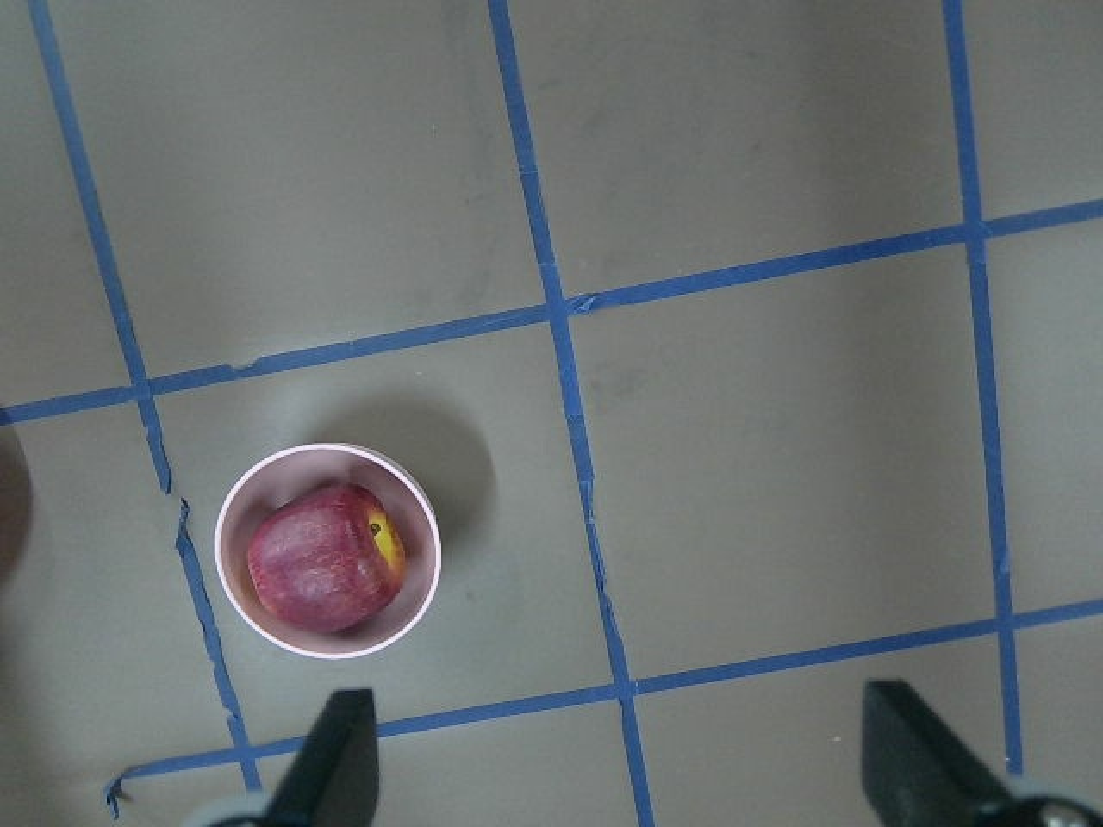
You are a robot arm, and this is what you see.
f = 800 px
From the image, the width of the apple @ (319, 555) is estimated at 8.1 cm.
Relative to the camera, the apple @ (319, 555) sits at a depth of 42.5 cm.
